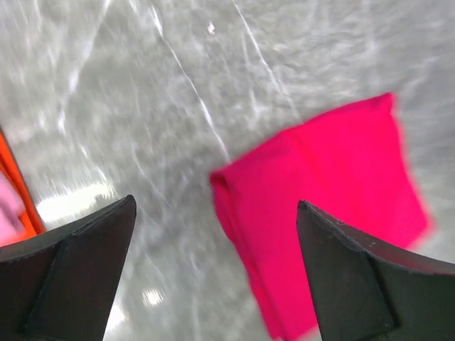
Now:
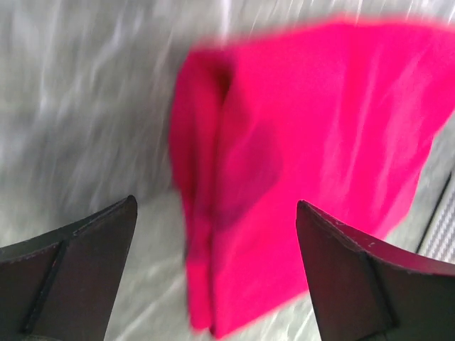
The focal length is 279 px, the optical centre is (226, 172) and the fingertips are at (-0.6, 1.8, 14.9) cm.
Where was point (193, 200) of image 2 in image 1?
[239, 243]
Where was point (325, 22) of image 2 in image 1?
[277, 133]
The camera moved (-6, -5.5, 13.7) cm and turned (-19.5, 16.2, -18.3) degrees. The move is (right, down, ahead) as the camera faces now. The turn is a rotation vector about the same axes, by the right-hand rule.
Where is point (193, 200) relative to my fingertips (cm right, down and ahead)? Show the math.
Same point in image 1: (239, 243)
Lens distortion: small
Corrected for the turn = (239, 243) rotated by (19.5, -16.2, 18.3) degrees = (152, 136)
Shift in y = 136 - 200 = -64 px
Pixels from centre = 136 - 172 = -36 px
Depth = (focal length * move down - pixels from centre * move ahead) / shift = (279 * (-5.5) - (-36) * 13.7) / (-64) = (-1534.5 - (-493.2)) / (-64) = -1041.3 / (-64) = 16.3 cm
Right of the camera = (x - centre x) * depth / focal length = (193 - 226) * 16.3 / 279 = -1.9 cm
Down from the camera = (y - centre y) * depth / focal length = (200 - 172) * 16.3 / 279 = 1.6 cm
From the fingertips = (right, down, depth) - fingertips = (-1.9, 1.6, 16.3) - (-0.6, 1.8, 14.9) = (-1.3, -0.2, 1.4) cm
Would the fingertips close on that exact spot? maybe
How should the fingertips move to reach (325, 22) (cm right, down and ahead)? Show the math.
Same point in image 1: (277, 133)
Lens distortion: small
Corrected for the turn = (277, 133) rotated by (19.5, -16.2, 18.3) degrees = (226, 37)
Shift in x = 226 - 325 = -99 px
Pixels from centre = 226 - 226 = 0 px
Depth = (focal length * move right - pixels from centre * move ahead) / shift = (279 * (-6) - 0 * 13.7) / (-99) = (-1674 - 0) / (-99) = -1674 / (-99) = 16.9 cm
Right of the camera: about 6.1 cm
Down from the camera: about -9.2 cm
From the fingertips = (right, down, depth) - fingertips = (6.1, -9.2, 16.9) - (-0.6, 1.8, 14.9) = (6.7, -11.0, 2.0) cm
Would the fingertips close on that exact spot? no
